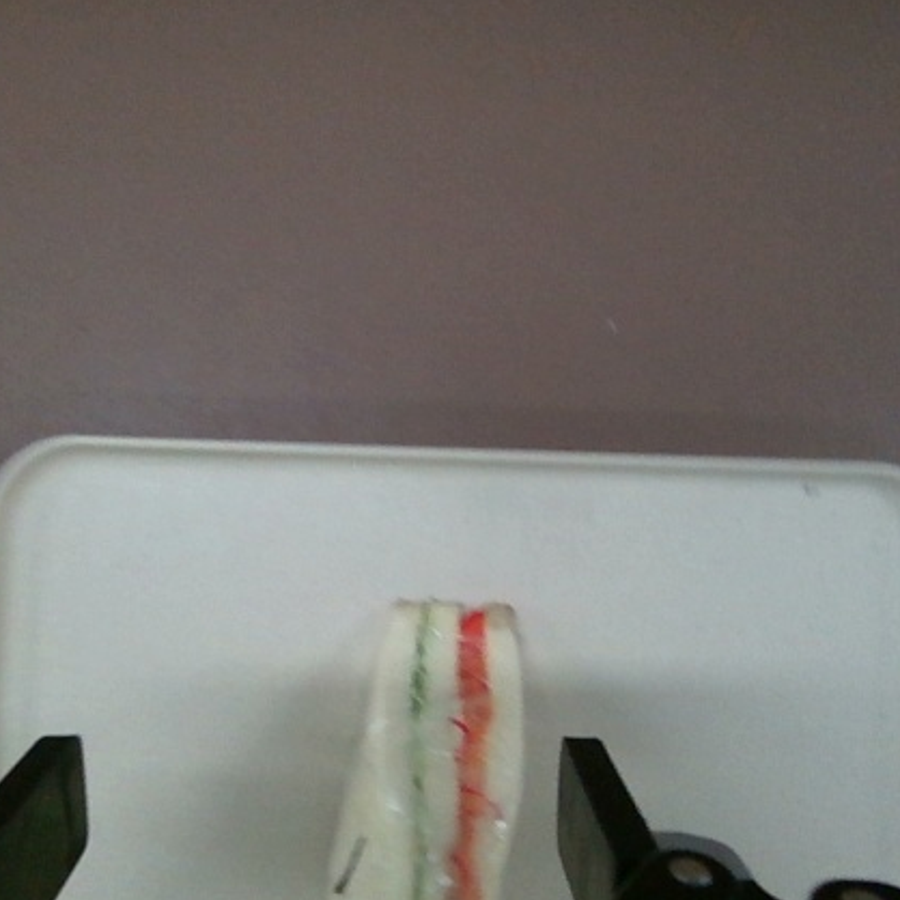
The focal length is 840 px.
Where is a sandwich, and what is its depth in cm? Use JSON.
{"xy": [440, 797], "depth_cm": 28.2}
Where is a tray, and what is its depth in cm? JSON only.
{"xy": [192, 603], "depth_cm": 31.7}
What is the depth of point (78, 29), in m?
0.34
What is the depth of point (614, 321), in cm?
33.1
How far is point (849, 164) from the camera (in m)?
0.34
